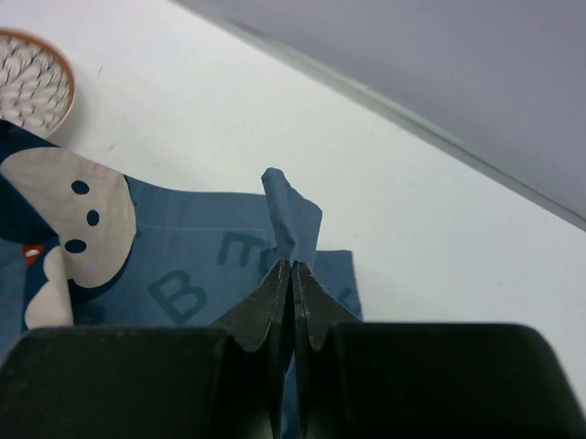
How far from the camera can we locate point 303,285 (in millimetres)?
110

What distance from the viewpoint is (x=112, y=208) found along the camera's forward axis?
38.7cm

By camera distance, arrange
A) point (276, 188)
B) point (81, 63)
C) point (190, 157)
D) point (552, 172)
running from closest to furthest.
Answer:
point (276, 188) → point (190, 157) → point (81, 63) → point (552, 172)

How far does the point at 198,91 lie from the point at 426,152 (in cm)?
35.6

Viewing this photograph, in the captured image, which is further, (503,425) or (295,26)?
(295,26)

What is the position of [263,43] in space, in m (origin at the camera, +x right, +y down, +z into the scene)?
(-0.045, -0.292, 0.600)

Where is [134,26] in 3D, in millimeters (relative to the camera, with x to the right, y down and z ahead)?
(-240, -297, 551)

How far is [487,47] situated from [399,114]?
0.159m

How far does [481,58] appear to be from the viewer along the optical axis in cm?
47.2

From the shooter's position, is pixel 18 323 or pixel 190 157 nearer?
pixel 18 323

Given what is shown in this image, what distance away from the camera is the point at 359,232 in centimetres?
47.2

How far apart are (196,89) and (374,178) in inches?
11.30

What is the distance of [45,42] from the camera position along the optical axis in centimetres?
46.3

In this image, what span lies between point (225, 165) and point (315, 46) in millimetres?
266

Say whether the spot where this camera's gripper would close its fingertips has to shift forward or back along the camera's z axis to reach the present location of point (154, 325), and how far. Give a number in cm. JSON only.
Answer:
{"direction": "forward", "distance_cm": 22.8}

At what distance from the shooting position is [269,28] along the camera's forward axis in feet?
1.953

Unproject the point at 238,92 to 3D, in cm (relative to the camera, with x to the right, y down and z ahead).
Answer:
(-7.6, -18.6, 53.3)

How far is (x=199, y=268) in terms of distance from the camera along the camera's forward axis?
411 mm

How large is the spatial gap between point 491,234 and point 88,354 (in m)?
0.572

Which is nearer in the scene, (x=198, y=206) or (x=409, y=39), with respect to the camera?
(x=198, y=206)

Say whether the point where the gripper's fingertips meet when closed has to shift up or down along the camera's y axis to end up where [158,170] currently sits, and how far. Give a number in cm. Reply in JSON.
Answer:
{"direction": "up", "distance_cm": 8.1}

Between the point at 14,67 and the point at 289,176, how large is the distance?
0.384 m

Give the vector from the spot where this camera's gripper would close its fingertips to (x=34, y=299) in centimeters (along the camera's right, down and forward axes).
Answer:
(-17.8, 3.6, 9.9)

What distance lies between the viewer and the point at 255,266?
1.378 ft

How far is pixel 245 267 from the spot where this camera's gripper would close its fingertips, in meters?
0.276

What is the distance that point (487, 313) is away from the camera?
1.505 feet

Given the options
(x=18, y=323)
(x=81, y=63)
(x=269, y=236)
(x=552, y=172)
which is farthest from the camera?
(x=552, y=172)
